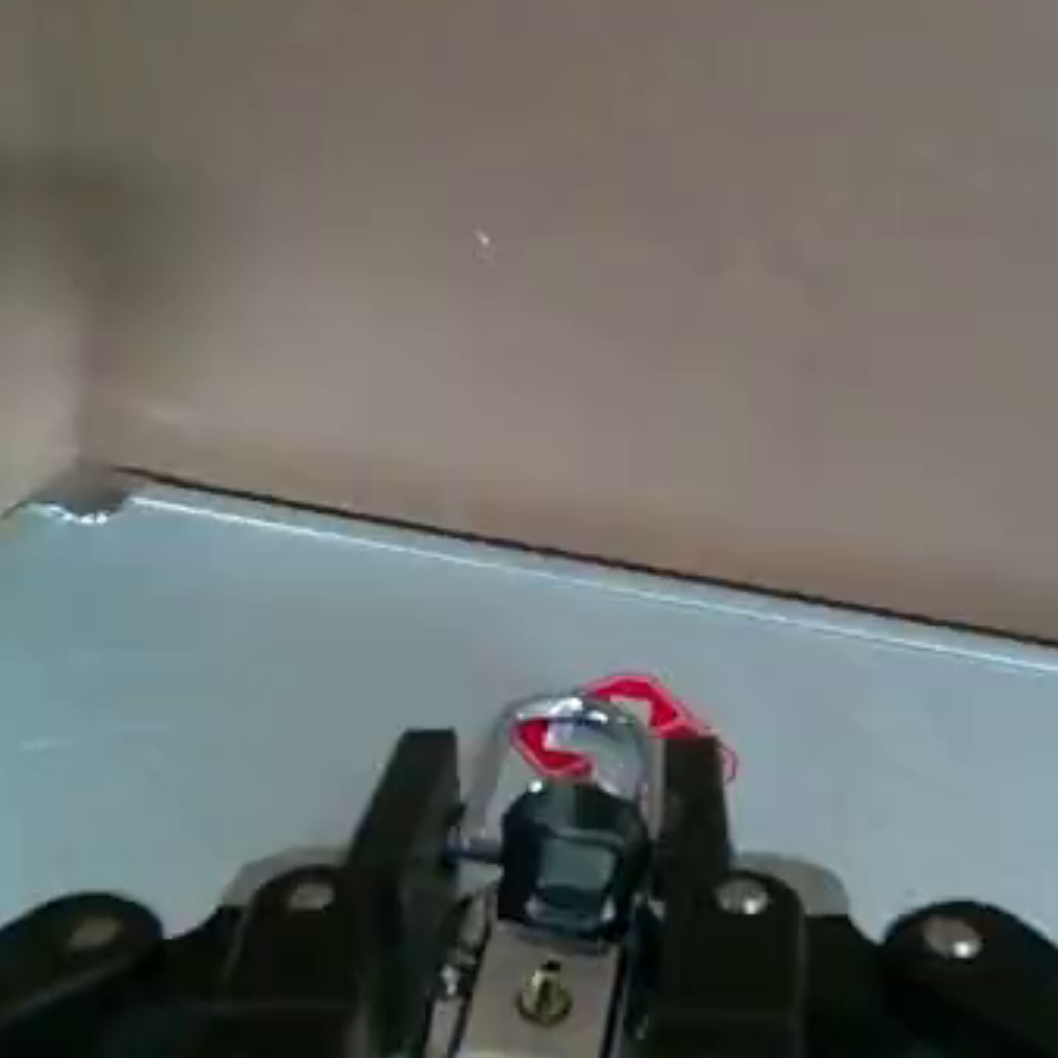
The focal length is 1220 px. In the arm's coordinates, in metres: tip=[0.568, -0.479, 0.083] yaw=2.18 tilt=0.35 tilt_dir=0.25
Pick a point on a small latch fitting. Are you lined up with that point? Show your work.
Small latch fitting: pixel (571, 827)
Where the gripper would land: (564, 799)
Gap right in the image ≈ 0.004 m
Gap up in the image ≈ 0.014 m (measured parallel to the ground, though from here the point appears below the landing spot)
Image right, in the arm's axes = (cos(yaw), sin(yaw)) = (cos(2.18), sin(2.18)) = (-0.572, 0.820)
Image up, in the arm's axes = (-sin(yaw), cos(yaw)) = (-0.820, -0.572)
Move = gap right · image right + gap up · image up = 0.004 · (-0.572, 0.820) + 0.014 · (-0.820, -0.572) = (-0.014, -0.005) m
New position = tip + move = (0.568, -0.479) + (-0.014, -0.005) = (0.554, -0.484) m
Length of the move = √((-0.014)² + (-0.005)²) = 0.015 m
Lined up (within 0.02 m)? 0.015 < 0.02, so yes
